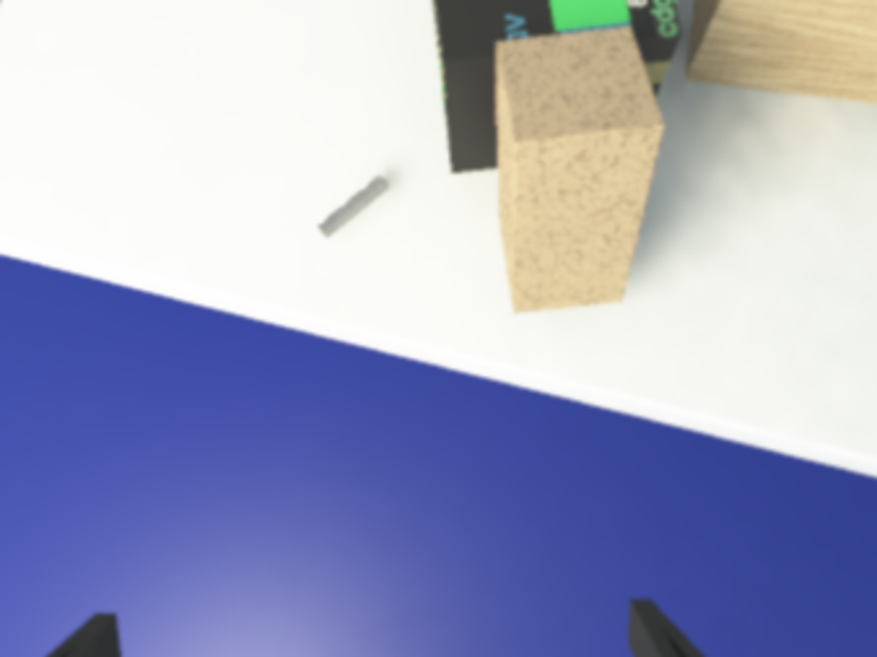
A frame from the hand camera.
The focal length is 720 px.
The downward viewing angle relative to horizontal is 74 deg.
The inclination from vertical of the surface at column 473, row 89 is 0 deg.
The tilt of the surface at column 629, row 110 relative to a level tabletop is 18 deg.
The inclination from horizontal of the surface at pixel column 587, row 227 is 72 deg.
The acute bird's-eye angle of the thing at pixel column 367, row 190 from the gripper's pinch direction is 40 deg.
